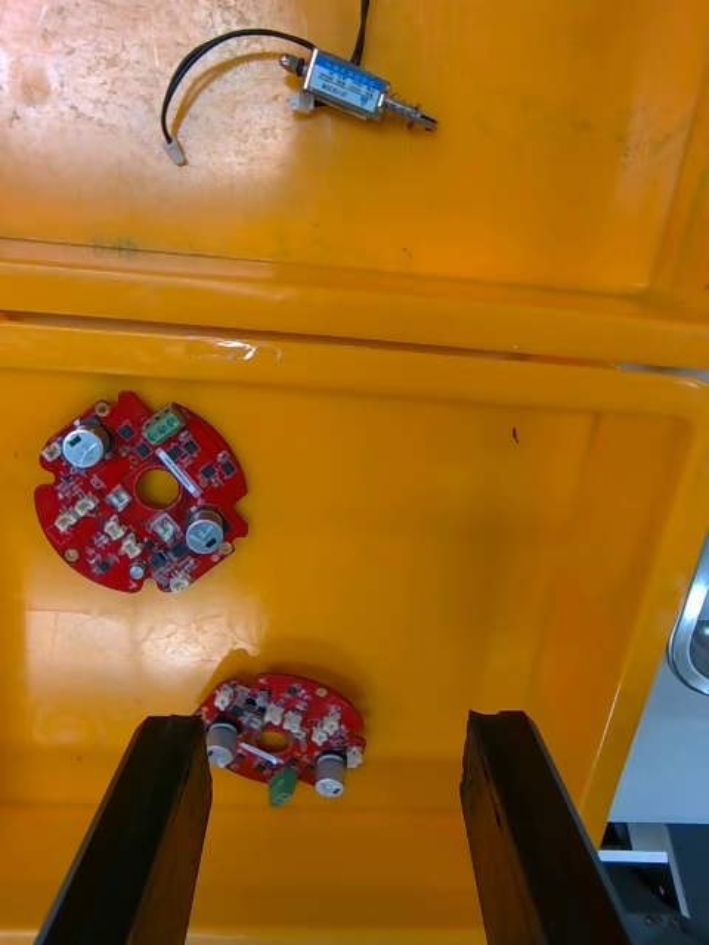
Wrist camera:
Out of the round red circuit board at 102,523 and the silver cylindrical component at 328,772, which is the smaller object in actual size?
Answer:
the silver cylindrical component
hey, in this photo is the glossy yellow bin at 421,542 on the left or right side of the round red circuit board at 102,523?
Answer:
right
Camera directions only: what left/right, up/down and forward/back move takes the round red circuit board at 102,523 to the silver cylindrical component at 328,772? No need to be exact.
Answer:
10 centimetres right; 14 centimetres down; 5 centimetres forward
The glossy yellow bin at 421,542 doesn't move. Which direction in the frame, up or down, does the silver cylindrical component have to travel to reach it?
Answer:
up
